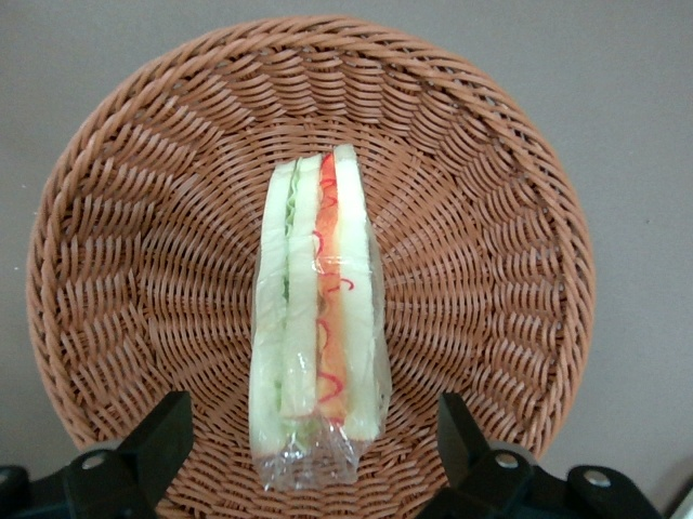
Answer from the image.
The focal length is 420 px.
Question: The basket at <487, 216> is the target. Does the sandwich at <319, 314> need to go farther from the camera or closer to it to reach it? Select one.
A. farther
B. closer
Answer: A.

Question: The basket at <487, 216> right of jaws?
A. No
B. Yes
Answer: B.

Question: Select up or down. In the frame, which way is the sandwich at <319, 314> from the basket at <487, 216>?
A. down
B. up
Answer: A.

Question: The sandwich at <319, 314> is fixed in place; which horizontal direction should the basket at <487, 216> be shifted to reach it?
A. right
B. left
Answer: B.

